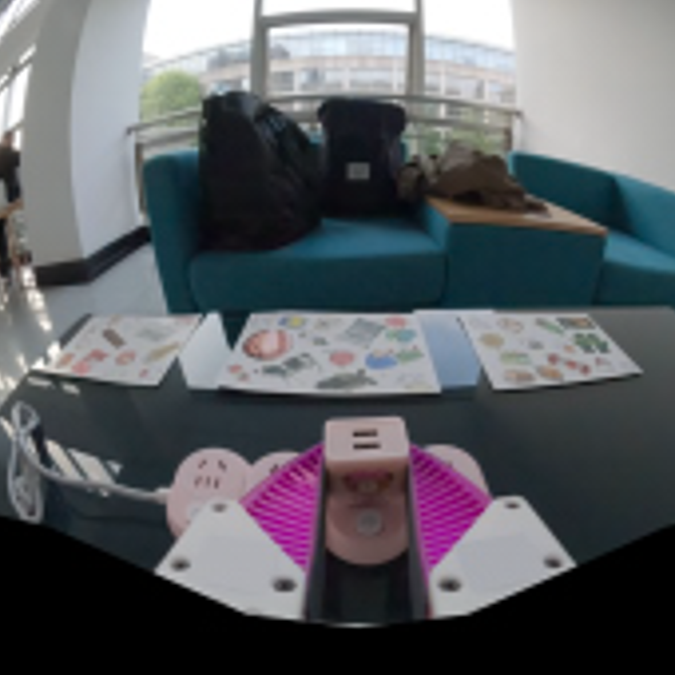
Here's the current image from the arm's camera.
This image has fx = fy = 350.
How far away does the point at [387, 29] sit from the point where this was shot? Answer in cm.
204.9 cm

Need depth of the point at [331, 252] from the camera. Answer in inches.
31.8 in

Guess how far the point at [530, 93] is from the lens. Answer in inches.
73.8 in

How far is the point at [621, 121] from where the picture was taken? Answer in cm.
101.5 cm

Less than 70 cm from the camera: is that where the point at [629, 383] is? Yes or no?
yes

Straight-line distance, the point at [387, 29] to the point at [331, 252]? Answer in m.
2.738 m

